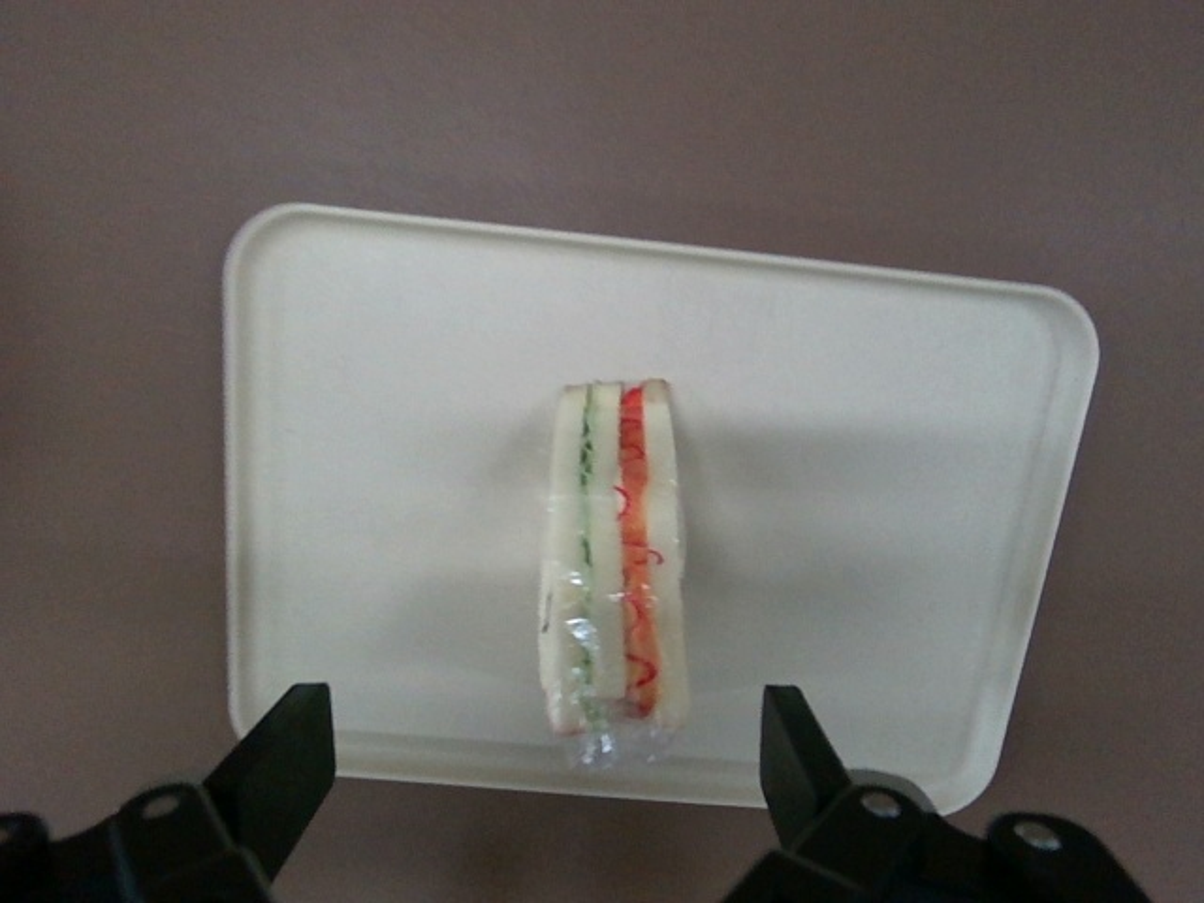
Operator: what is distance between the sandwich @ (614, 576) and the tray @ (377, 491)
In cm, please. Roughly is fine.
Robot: 13
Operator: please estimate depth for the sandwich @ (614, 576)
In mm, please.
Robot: 266
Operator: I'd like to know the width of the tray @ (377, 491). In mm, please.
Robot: 273
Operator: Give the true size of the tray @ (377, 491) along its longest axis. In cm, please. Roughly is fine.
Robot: 39
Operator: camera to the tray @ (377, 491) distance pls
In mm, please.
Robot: 337
